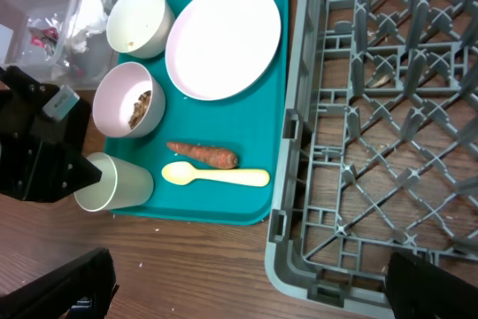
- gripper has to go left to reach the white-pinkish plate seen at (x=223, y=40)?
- yep
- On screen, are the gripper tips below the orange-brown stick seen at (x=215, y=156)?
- yep
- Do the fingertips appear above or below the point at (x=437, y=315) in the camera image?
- above
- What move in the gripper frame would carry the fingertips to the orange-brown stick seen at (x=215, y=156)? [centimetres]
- 4.7cm left, 8.4cm down, 27.2cm forward
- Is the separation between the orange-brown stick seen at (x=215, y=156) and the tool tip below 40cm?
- yep
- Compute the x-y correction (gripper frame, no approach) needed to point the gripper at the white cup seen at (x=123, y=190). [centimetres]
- 16.5cm left, 12.1cm down
